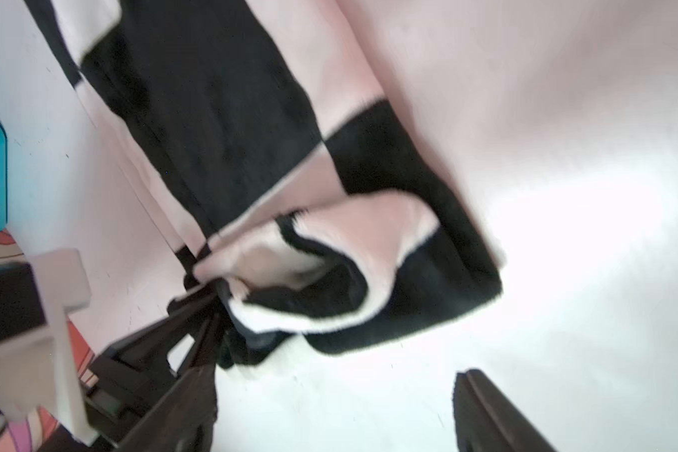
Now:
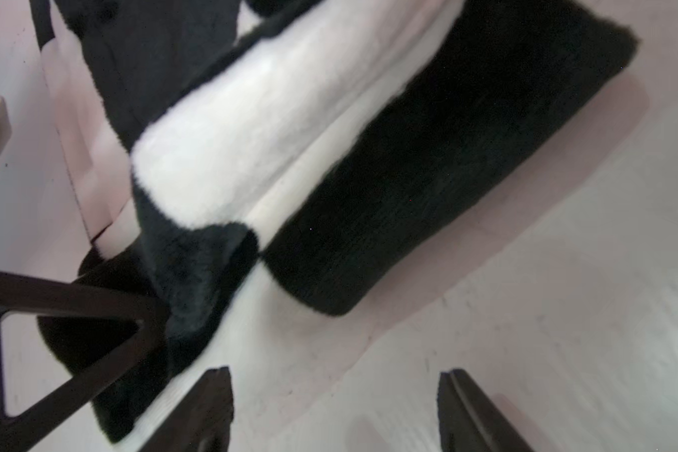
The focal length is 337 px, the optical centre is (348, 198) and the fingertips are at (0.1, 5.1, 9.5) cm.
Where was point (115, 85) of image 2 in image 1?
[164, 163]
